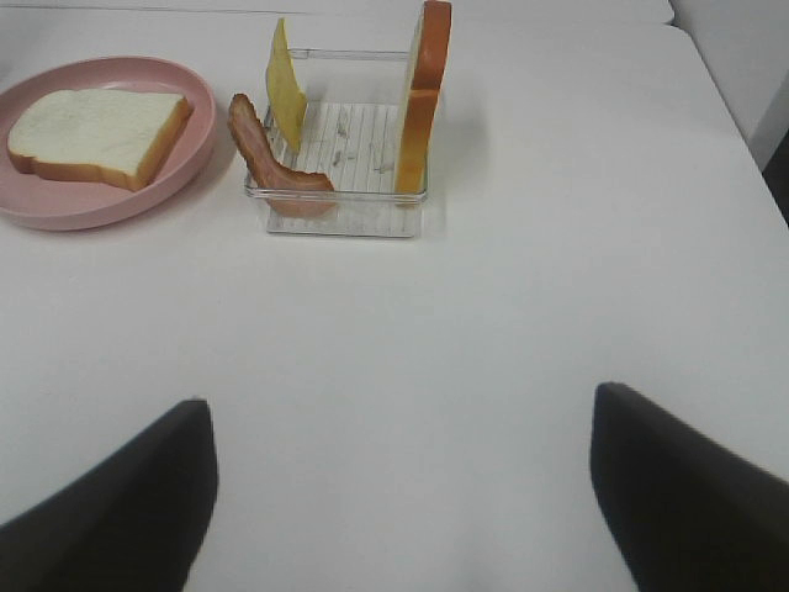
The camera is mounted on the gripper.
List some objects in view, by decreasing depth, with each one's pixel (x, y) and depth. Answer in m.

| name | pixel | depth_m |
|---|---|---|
| clear plastic basket | [349, 130] | 0.559 |
| yellow cheese slice | [287, 102] | 0.528 |
| white bread slice | [115, 137] | 0.512 |
| pink plate | [25, 200] | 0.493 |
| brown bacon strip | [250, 137] | 0.439 |
| white bread slice | [428, 57] | 0.413 |

